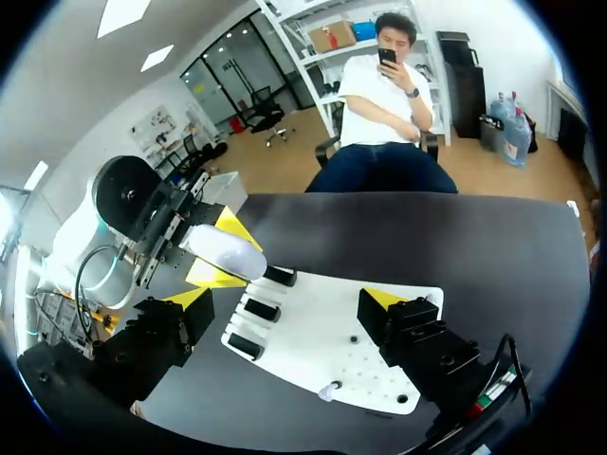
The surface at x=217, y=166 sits 132 in from the camera.
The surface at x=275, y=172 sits 87 in from the camera.
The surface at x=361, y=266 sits 11 in from the camera.
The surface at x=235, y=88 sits 128 in from the camera.
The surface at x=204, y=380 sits 9 in from the camera.
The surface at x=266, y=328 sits 10 in from the camera.
